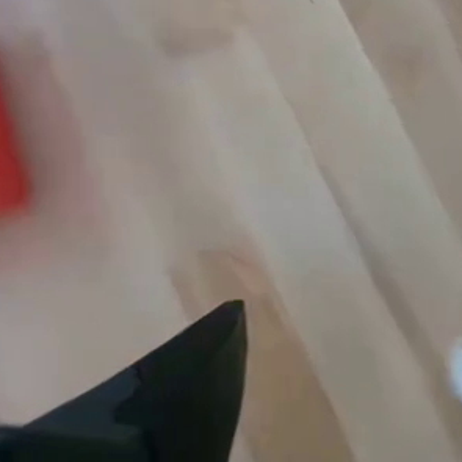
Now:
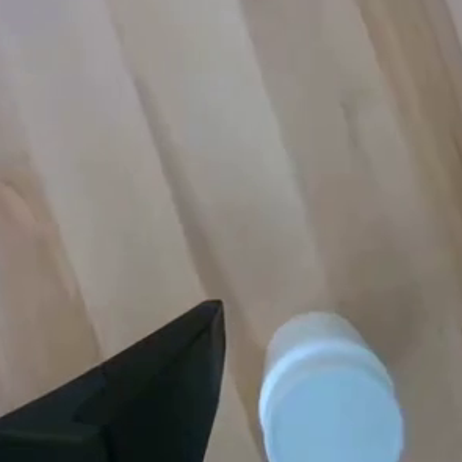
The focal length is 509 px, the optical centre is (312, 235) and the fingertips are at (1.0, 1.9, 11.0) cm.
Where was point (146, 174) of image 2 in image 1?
[338, 238]
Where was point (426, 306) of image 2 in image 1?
out of view
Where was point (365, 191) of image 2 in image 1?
out of view
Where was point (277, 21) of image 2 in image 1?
[422, 107]
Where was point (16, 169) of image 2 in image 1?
[239, 247]
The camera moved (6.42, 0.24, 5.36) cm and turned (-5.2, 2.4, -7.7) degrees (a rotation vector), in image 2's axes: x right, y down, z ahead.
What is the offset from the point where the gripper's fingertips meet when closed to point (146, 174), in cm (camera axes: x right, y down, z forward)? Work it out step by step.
In image 1: (338, 238)
Lens distortion: small
Corrected for the turn = (338, 238) rotated by (5.2, -2.4, 7.7) degrees = (319, 194)
Disparity in x = 319 - 146 = 173 px
Pixels from centre = 319 - 312 = 7 px
Depth = (focal length · move right - pixels from centre · move ahead) / disparity = (509 · 6.42 - 7 · 5.36) / 173 = (3267.78 - 37.52) / 173 = 3230.26 / 173 = 18.7 cm
Right of the camera = (x - centre x) · depth / focal length = (146 - 312) · 18.7 / 509 = -6.1 cm
Down from the camera = (y - centre y) · depth / focal length = (174 - 235) · 18.7 / 509 = -2.2 cm
Offset = (right, down, depth) - fingertips = (-6.1, -2.2, 18.7) - (1.0, 1.9, 11.0) = (-7.1, -4.1, 7.7) cm
Would the fingertips close on that exact spot? no
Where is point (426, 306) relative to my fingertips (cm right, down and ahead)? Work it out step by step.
In image 1: out of view, so can't triangulate
Depth by eye ≈ 19.4 cm
Right of the camera = (x - centre x) · depth / focal length = (426 - 312) · 19.4 / 509 = 4.3 cm
Down from the camera = (y - centre y) · depth / focal length = (306 - 235) · 19.4 / 509 = 2.7 cm
Offset = (right, down, depth) - fingertips = (4.3, 2.7, 19.4) - (1.0, 1.9, 11.0) = (3.3, 0.8, 8.4) cm
Would the fingertips close on that exact spot? no
